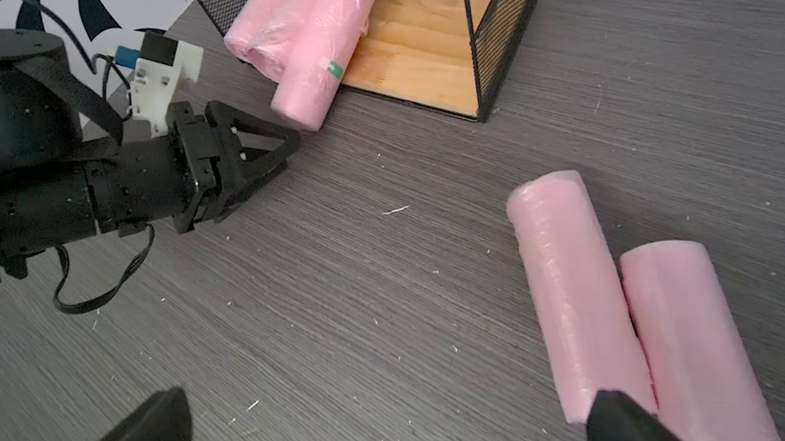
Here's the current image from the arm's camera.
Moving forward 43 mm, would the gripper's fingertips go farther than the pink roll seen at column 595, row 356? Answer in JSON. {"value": false}
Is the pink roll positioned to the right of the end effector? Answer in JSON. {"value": true}
